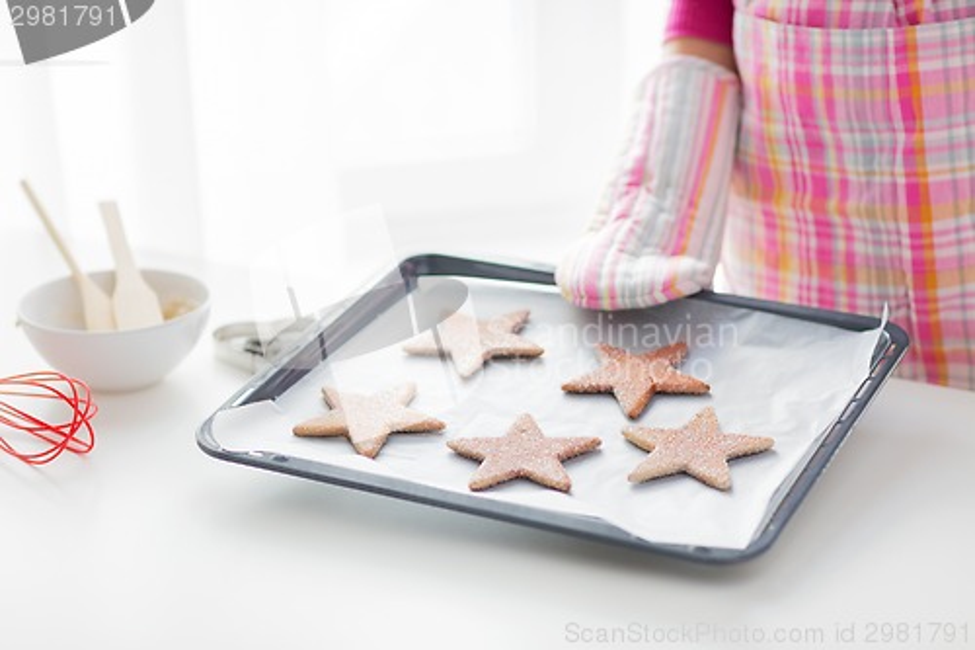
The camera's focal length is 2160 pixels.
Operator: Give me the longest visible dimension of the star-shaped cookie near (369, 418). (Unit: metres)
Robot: approximately 0.10 m
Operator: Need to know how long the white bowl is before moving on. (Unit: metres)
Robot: approximately 0.14 m
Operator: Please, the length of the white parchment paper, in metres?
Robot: approximately 0.47 m
